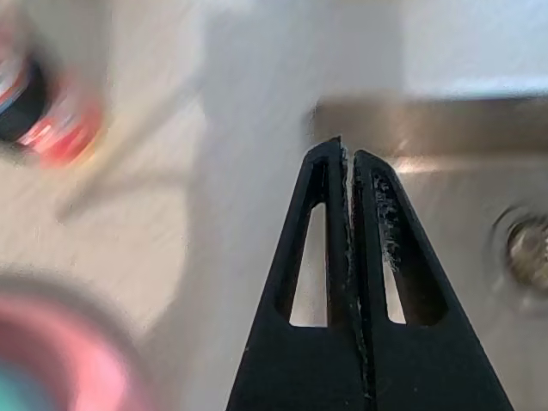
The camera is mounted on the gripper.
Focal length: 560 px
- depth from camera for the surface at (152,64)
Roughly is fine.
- Approx. 0.36 m.
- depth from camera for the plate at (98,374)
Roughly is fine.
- Approx. 0.34 m.
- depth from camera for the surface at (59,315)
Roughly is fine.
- Approx. 0.34 m.
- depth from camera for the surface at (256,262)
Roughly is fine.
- Approx. 0.35 m.
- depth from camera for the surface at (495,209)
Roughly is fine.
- Approx. 0.59 m.
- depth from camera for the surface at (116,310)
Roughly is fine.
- Approx. 0.34 m.
